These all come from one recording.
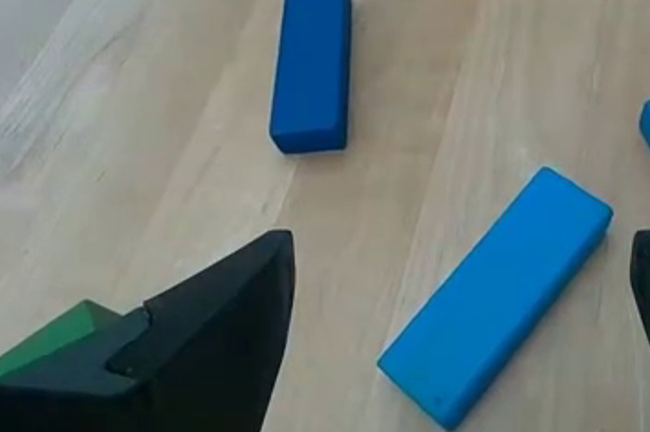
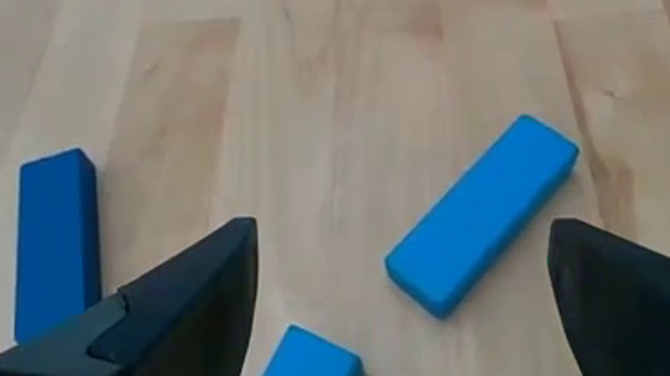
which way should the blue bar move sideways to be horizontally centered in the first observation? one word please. left
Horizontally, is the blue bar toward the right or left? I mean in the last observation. right
